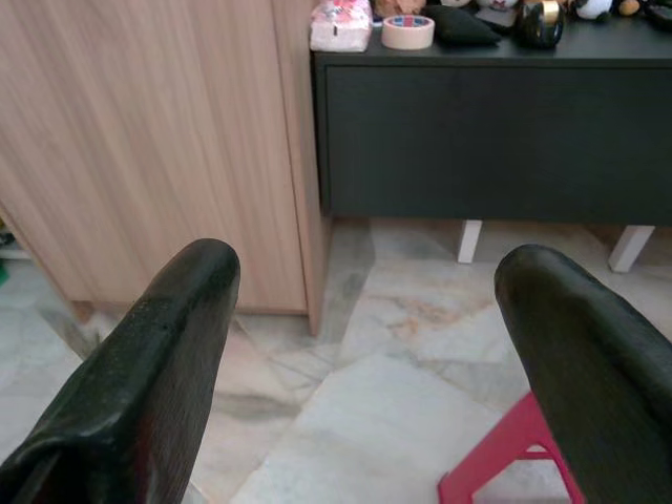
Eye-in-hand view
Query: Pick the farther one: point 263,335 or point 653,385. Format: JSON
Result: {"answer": "point 263,335"}
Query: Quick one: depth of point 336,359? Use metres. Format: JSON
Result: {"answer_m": 0.955}
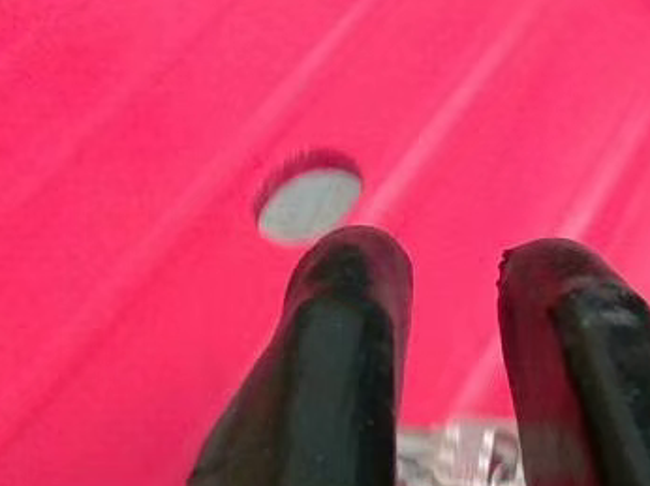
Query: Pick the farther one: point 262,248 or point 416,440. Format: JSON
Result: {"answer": "point 262,248"}
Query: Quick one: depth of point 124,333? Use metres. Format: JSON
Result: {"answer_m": 0.200}
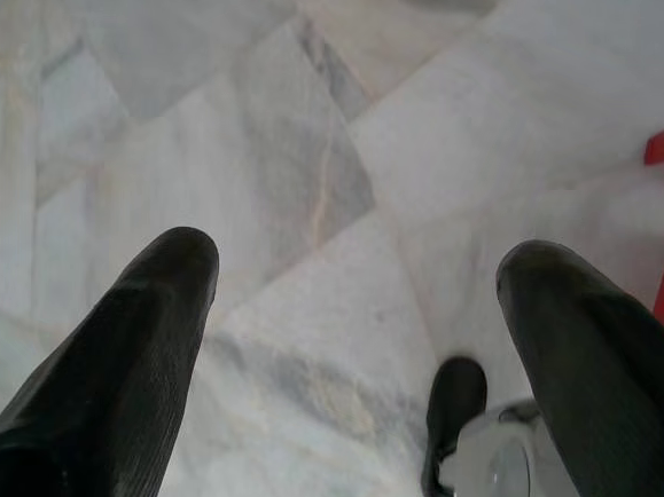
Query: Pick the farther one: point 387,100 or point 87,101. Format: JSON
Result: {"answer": "point 87,101"}
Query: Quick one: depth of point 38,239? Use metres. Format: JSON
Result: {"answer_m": 0.798}
